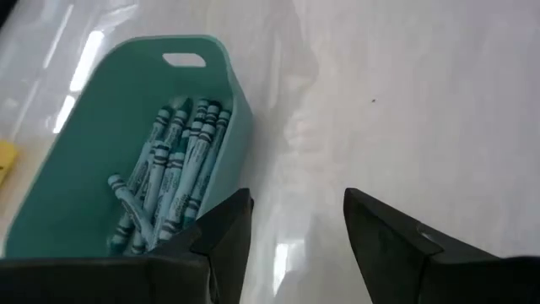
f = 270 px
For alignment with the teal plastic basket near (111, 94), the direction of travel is left.
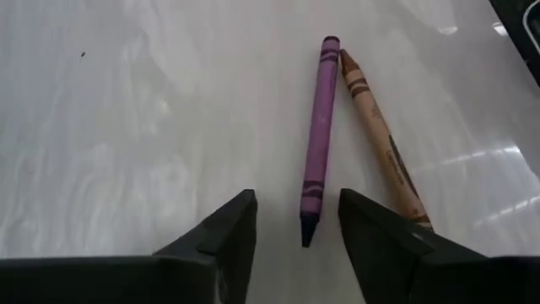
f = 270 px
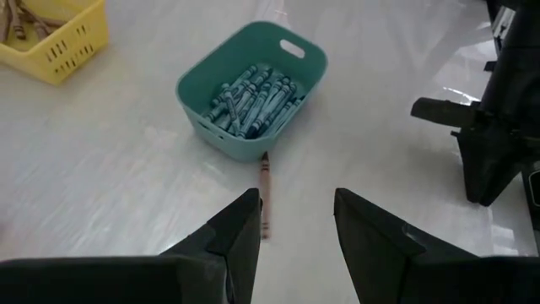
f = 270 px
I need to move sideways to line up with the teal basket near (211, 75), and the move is 7.7cm left.
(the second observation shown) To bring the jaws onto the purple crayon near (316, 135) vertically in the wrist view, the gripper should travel 2.3cm up.
